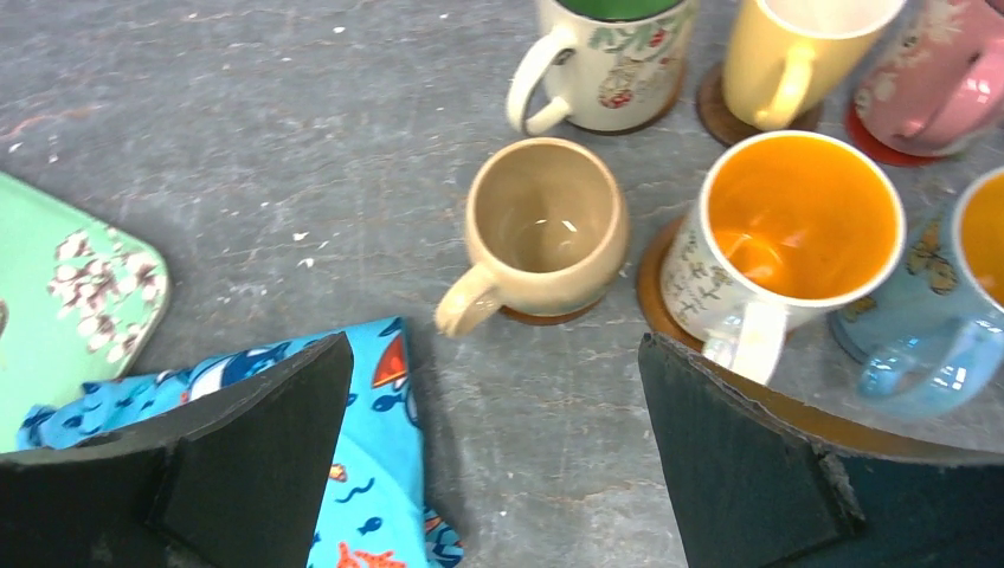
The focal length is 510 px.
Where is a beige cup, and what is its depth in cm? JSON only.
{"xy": [545, 224], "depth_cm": 36.9}
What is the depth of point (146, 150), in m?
0.454
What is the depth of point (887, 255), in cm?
22.4
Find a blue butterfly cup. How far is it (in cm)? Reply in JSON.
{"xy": [918, 330], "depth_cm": 27.0}
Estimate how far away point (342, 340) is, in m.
0.140
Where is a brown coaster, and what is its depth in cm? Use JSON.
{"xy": [729, 130], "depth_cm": 38.0}
